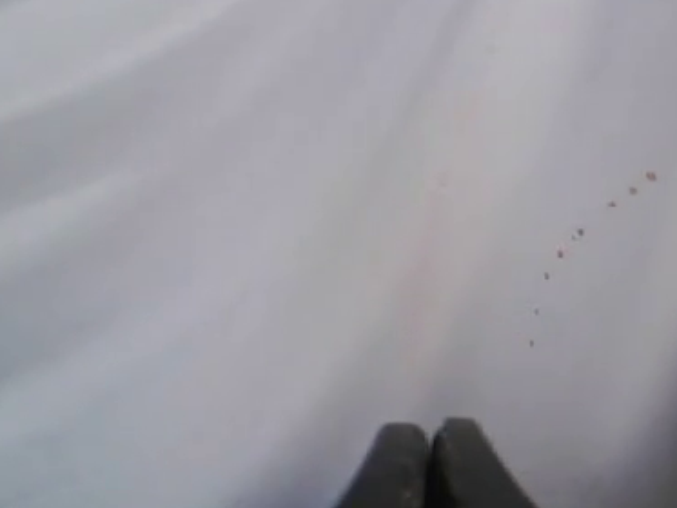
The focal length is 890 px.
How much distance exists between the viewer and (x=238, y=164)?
70.7 cm

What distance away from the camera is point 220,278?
73.4 centimetres

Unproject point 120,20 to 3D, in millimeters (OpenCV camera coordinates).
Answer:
(-153, -166, 664)

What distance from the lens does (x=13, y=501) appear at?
0.764 metres

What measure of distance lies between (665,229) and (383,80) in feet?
0.981

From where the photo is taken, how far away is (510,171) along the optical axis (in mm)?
749

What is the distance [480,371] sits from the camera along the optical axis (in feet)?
2.628

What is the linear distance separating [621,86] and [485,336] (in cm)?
24.6

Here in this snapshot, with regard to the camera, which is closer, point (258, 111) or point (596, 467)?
point (258, 111)

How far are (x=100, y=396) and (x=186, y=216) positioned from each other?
166 mm

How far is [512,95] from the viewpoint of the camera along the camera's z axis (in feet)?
2.382

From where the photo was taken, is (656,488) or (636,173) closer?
(636,173)

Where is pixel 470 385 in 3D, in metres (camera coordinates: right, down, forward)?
(0.120, 0.120, 0.803)

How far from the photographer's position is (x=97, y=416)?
75.2 cm

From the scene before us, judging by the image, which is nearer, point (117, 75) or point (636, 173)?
point (117, 75)

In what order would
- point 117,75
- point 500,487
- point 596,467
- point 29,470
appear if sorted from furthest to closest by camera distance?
point 596,467 → point 29,470 → point 117,75 → point 500,487

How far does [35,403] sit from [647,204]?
545 mm

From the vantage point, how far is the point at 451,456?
4.33 inches

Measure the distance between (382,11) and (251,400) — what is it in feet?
1.101

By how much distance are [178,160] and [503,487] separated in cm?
62.4

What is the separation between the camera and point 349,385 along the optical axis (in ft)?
2.550

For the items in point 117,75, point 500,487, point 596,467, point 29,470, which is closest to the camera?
point 500,487

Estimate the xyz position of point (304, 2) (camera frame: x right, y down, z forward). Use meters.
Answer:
(-0.025, -0.185, 0.674)
